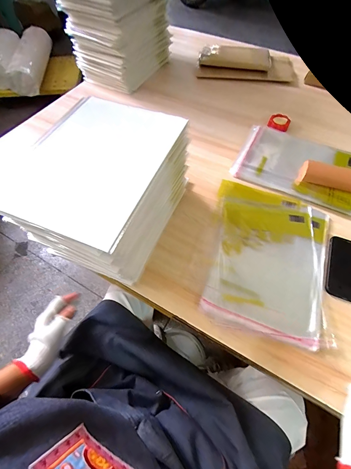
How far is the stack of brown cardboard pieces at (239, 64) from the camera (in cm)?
93.6
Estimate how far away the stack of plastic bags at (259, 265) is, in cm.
55.9
